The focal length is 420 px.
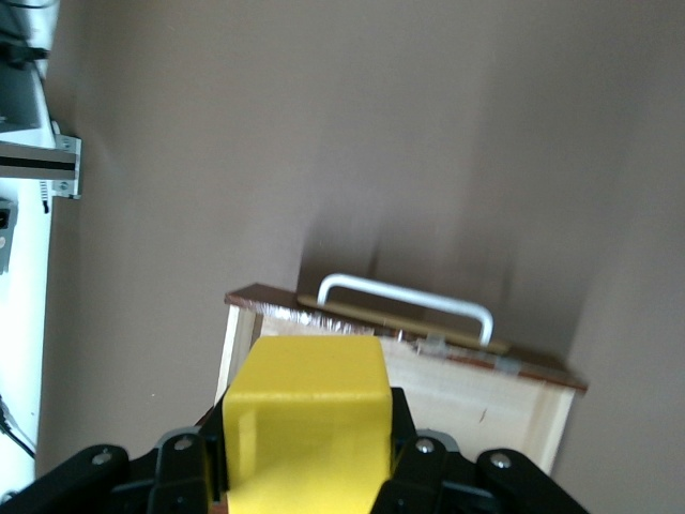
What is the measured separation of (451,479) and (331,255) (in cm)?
45.5

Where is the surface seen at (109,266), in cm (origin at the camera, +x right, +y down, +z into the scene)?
(-35.1, 1.1, 61.4)

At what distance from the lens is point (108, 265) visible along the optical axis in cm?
61.4

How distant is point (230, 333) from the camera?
407 millimetres

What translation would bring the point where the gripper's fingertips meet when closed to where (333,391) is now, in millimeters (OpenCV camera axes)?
(7, -17, -30)

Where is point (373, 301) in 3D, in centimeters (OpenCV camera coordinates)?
(3.7, 5.7, 55.0)

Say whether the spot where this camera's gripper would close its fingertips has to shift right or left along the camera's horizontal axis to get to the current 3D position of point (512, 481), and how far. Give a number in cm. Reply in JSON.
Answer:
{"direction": "right", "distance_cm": 5.1}

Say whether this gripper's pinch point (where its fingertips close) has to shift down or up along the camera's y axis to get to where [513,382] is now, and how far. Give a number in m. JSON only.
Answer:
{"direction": "down", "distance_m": 0.066}

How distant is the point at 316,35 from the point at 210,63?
0.145 m

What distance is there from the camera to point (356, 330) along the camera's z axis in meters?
0.368

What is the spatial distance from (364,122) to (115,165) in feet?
1.185

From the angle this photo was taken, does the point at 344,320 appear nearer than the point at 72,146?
Yes

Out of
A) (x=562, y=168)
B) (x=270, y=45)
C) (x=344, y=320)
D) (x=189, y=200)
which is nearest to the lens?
(x=344, y=320)

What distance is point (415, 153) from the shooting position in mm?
513

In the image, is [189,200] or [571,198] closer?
[571,198]

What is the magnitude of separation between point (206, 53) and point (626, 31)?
501mm

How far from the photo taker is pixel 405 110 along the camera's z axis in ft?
1.663

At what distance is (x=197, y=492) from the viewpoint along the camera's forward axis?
9.1 cm

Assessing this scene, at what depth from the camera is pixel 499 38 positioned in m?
0.476

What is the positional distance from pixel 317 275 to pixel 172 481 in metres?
0.461

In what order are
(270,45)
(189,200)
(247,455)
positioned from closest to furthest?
(247,455), (270,45), (189,200)

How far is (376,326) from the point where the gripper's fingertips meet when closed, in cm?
21.4

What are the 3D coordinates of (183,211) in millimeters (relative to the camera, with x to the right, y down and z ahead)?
(-226, -66, 579)

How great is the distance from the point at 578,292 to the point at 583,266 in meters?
0.034

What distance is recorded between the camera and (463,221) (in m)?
0.516

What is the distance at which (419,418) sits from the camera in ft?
1.440

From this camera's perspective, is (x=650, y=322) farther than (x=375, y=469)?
Yes
